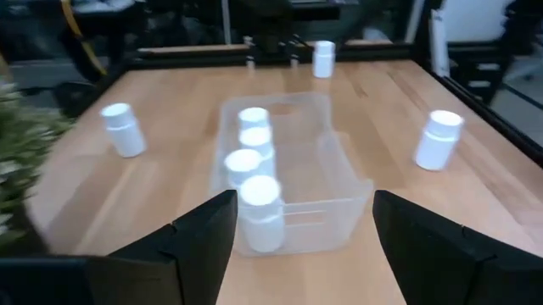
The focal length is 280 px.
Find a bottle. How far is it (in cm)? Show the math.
Position in the image: (439, 136)
Endpoints: (426, 169), (450, 111)
Span in the image = √((450 − 426)² + (169 − 111)²) = 63 px
True span ≈ 7.9 cm
Depth = focal length × true span ÷ span in the image = 280 × 7.9 ÷ 63 = 35.1 cm
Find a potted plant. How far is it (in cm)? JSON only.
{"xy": [32, 126], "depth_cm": 20.0}
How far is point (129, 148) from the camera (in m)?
0.40
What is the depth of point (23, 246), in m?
0.24
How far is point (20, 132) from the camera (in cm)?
19.5
